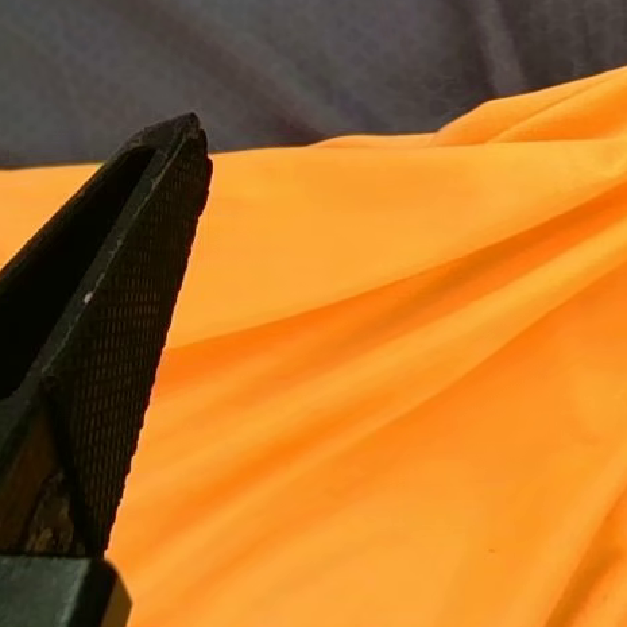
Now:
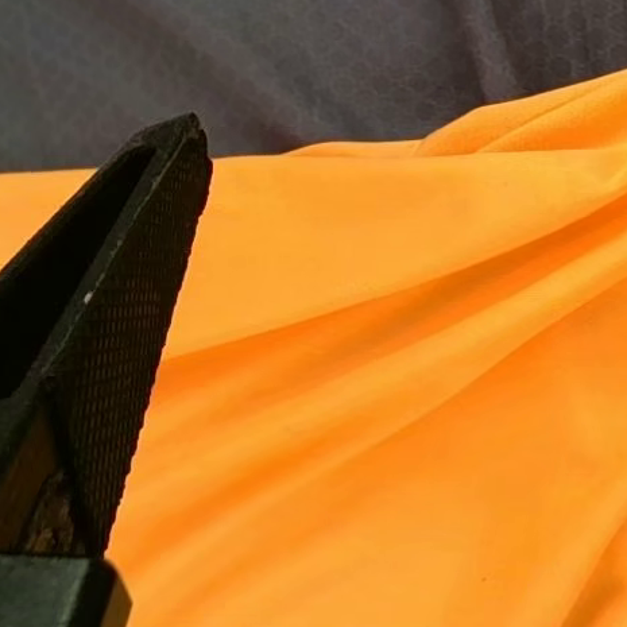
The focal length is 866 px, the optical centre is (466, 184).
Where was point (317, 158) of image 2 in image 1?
[337, 149]
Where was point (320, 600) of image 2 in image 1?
[334, 572]
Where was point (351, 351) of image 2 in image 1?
[366, 333]
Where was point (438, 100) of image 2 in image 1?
[450, 97]
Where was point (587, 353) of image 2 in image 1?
[588, 334]
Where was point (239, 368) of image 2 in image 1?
[259, 351]
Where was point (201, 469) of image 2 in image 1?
[222, 447]
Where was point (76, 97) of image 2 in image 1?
[107, 96]
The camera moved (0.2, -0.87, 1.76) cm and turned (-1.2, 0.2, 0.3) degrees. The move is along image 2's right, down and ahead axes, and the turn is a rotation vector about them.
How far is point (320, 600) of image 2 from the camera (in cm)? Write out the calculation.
Same point in image 1: (334, 572)
Lens distortion: small
Without the rotation = (334, 572) rotated by (1.2, -0.2, -0.3) degrees = (334, 551)
Disparity in y = 551 - 600 = -49 px
Pixels from centre = 551 - 184 = 367 px
Depth = (focal length × move down - pixels from centre × move ahead) / disparity = (866 × (-0.87) - 367 × 1.76) / (-49) = (-753.42 - 645.92) / (-49) = -1399.34 / (-49) = 28.6 cm
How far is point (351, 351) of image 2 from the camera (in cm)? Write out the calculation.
Same point in image 1: (366, 333)
Lens distortion: small
Without the rotation = (366, 333) rotated by (1.2, -0.2, -0.3) degrees = (364, 315)
Disparity in y = 315 - 351 = -36 px
Pixels from centre = 315 - 184 = 131 px
Depth = (focal length × move down - pixels from centre × move ahead) / disparity = (866 × (-0.87) - 131 × 1.76) / (-36) = (-753.42 - 230.56) / (-36) = -983.98 / (-36) = 27.3 cm
